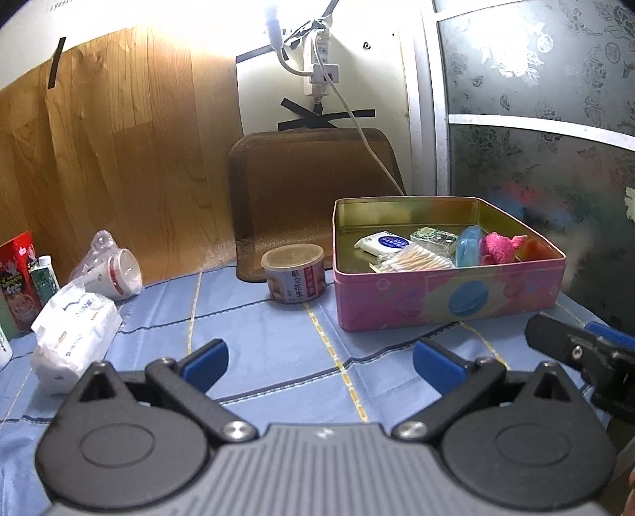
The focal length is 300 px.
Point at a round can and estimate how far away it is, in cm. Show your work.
Location: (293, 280)
Endpoints: (266, 277), (324, 270)
Size in pixels = sqrt((324 - 266)**2 + (277 - 270)**2) = 58 px
Actual size ~ 7.4 cm
Distance from the camera = focal length * actual size / size in pixels = 300 * 7.4 / 58 = 38.3 cm
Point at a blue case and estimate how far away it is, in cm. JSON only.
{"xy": [468, 246], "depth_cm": 33.1}
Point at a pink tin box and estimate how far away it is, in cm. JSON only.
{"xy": [448, 301], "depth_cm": 29.0}
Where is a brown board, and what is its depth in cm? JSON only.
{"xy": [313, 190], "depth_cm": 56.4}
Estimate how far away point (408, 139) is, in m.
0.658
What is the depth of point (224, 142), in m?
0.507
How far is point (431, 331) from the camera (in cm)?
29.7
